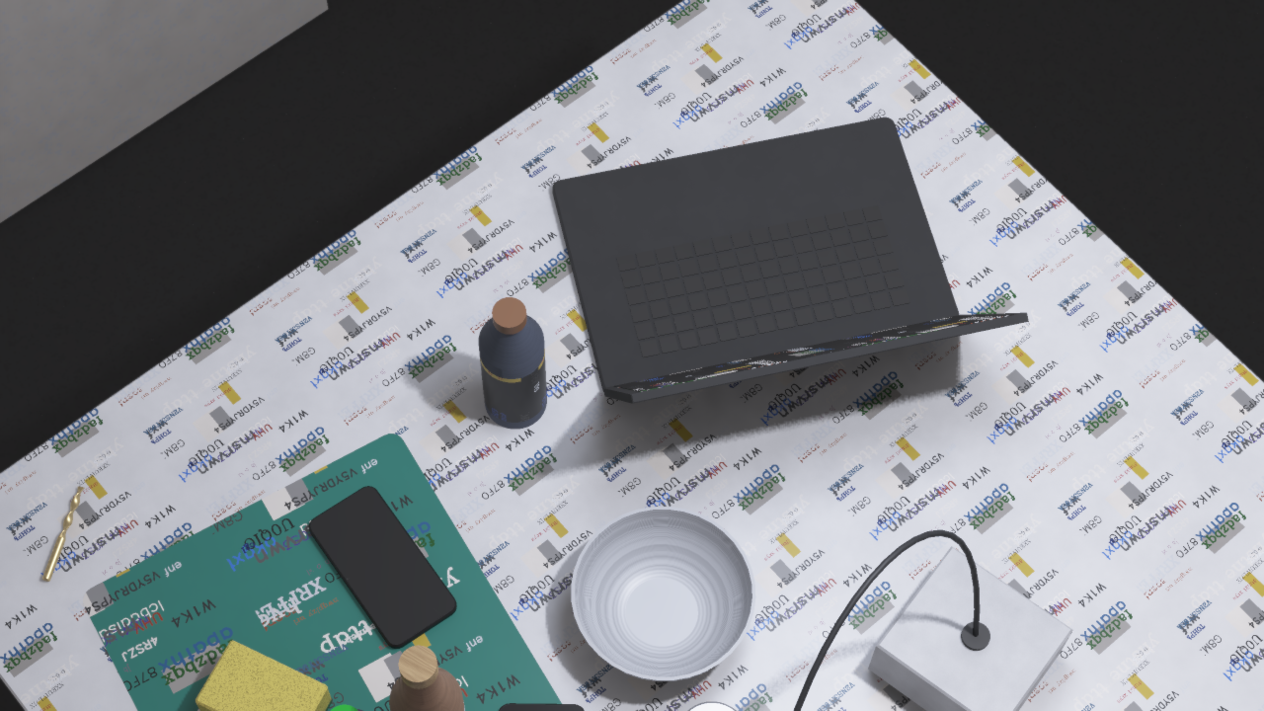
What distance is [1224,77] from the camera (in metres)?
3.295

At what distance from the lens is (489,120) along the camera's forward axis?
324.2cm

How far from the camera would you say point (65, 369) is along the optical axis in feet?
10.005

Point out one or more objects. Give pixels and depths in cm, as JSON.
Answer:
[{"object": "phone", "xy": [382, 567], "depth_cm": 199.0}, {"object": "bottle", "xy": [513, 365], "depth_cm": 194.8}]

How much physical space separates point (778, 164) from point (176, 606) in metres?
0.721

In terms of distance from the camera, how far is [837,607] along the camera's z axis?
6.523 ft

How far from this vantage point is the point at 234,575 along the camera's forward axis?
199.3cm

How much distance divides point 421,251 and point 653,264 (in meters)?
0.227

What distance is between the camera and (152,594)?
198.3 cm

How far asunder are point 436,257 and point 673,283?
0.233 metres

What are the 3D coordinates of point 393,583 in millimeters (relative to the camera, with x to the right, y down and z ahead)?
(-214, 205, 1983)

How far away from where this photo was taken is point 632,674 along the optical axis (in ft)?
6.232

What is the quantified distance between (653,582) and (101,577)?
498 millimetres

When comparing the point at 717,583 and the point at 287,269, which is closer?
the point at 717,583

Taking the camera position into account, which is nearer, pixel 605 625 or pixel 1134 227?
pixel 605 625

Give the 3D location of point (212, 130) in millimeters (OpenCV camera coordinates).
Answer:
(-613, -329, 3227)

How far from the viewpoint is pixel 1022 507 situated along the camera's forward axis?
2035 mm

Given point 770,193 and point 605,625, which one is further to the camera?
point 770,193
